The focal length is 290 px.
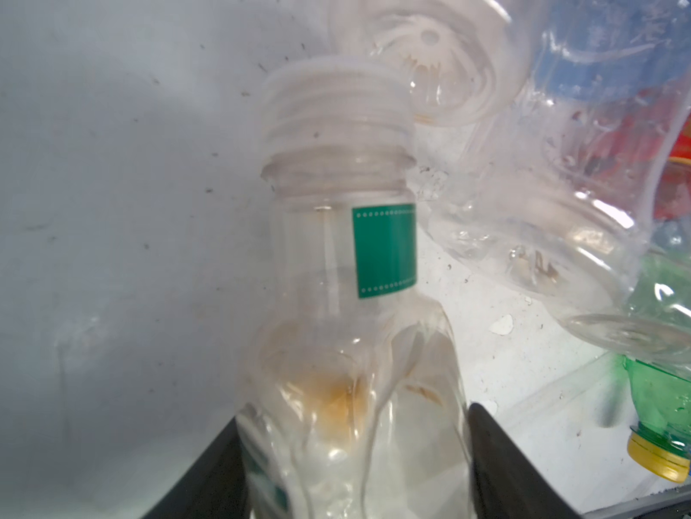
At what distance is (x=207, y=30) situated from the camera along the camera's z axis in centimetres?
8.5

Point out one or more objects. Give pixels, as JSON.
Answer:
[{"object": "capless clear bottle", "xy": [347, 293]}]

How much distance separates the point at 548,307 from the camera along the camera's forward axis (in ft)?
0.54

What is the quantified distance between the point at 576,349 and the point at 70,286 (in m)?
0.26

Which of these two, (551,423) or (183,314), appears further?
(551,423)

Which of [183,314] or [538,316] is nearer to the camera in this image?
[183,314]

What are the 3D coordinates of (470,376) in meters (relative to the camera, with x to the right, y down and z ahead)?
(0.066, 0.057, 0.150)

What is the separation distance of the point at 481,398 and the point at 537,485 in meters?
0.10

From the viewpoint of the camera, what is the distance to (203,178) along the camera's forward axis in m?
0.09

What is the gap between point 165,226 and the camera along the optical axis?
90mm

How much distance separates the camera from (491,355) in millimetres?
154

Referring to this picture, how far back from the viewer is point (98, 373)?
0.297 feet

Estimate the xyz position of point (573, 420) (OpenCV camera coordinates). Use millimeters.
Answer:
(161, 106, 196)

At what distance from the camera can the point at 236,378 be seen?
0.347 feet

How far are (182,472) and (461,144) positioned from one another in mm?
156

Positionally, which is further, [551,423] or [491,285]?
[551,423]

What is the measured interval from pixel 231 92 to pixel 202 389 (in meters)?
0.09

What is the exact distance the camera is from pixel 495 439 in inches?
2.93
